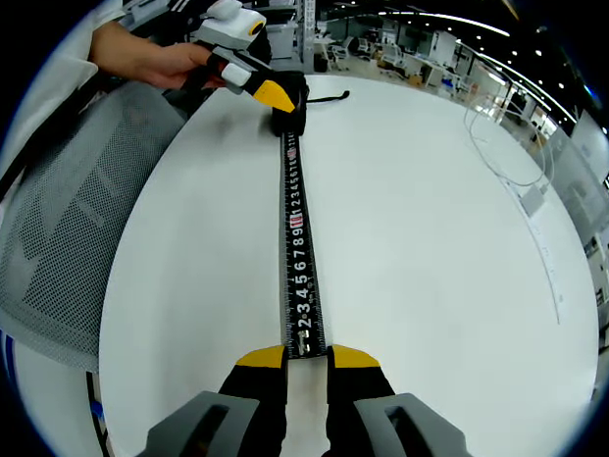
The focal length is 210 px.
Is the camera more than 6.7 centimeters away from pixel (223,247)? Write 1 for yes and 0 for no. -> 1
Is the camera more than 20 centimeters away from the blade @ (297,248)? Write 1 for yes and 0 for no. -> 0
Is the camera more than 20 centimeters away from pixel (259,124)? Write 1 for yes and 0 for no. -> 1
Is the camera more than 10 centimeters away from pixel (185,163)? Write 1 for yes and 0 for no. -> 1
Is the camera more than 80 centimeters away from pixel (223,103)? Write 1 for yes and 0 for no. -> 0
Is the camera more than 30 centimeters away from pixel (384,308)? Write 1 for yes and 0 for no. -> 0
